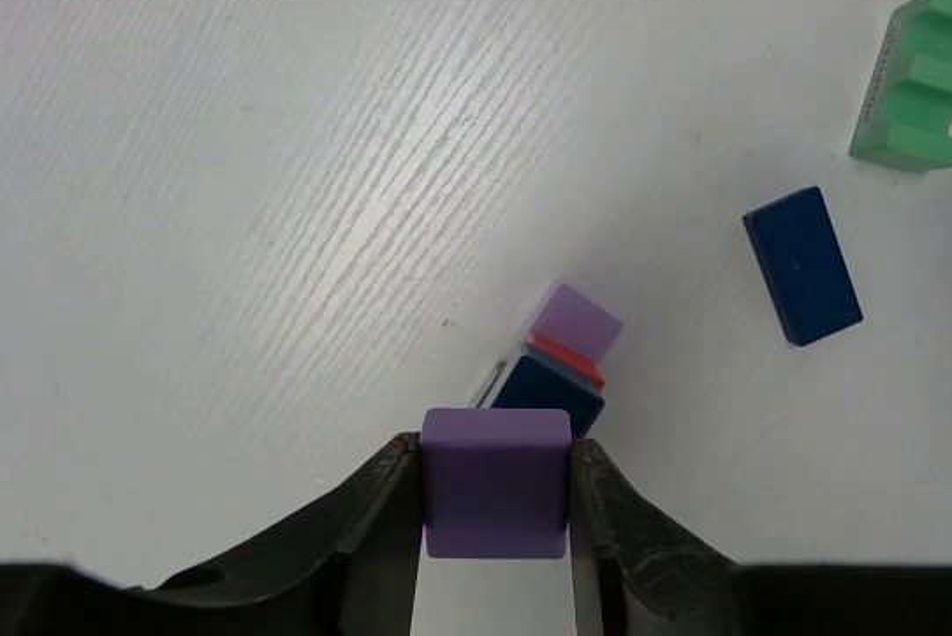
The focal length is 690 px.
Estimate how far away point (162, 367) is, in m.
0.29
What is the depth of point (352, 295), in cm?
29.1
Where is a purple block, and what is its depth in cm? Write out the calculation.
Pixel: (493, 464)
Endpoints: (495, 409), (495, 557)
Span in pixels = 557 - 409 = 148 px
Physical span ~ 3.2 cm
Depth = focal length * physical span / span in pixels = 690 * 3.2 / 148 = 14.9 cm
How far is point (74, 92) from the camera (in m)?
0.27
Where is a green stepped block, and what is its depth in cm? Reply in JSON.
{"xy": [924, 81], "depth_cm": 25.6}
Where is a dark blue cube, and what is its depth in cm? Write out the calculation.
Pixel: (790, 231)
Endpoints: (779, 200), (829, 334)
Span in pixels = sqrt((829 - 779)**2 + (334 - 200)**2) = 143 px
Physical span ~ 6.0 cm
Depth = focal length * physical span / span in pixels = 690 * 6.0 / 143 = 29.0 cm
